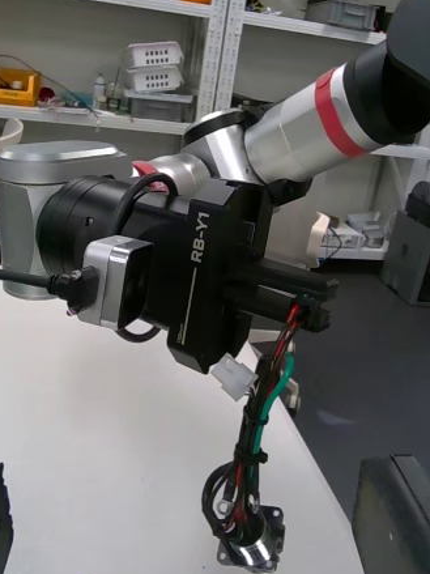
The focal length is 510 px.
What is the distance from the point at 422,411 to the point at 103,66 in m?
2.514

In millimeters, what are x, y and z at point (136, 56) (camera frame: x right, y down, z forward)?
(-442, -1304, 2787)

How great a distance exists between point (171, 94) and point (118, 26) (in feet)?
1.666

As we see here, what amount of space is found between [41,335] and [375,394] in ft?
6.206

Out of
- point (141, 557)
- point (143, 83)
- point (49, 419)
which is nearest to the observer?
point (141, 557)

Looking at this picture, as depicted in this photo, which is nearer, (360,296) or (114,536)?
(114,536)

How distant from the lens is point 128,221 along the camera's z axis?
30.8cm

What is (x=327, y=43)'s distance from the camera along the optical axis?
126.45 inches

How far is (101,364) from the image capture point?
783 millimetres

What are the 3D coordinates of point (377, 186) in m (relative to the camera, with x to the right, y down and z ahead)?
(1.225, -0.768, 3.870)

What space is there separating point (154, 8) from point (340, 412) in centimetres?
221.5

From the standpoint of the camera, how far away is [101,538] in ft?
1.772

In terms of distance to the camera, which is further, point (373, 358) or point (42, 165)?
point (373, 358)

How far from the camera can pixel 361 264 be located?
3852 mm

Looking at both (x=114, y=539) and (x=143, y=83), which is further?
(x=143, y=83)

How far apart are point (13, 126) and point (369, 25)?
7.866 feet

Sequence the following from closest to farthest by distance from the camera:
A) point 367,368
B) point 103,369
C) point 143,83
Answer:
point 103,369
point 367,368
point 143,83

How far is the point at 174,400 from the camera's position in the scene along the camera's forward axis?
0.730m

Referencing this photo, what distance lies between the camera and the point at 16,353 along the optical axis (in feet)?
2.533

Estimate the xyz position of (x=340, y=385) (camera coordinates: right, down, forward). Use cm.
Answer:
(57.4, 44.5, 241.7)

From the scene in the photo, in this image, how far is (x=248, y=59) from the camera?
3.115 meters

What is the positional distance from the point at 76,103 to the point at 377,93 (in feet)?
9.073

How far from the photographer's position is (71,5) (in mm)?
2745
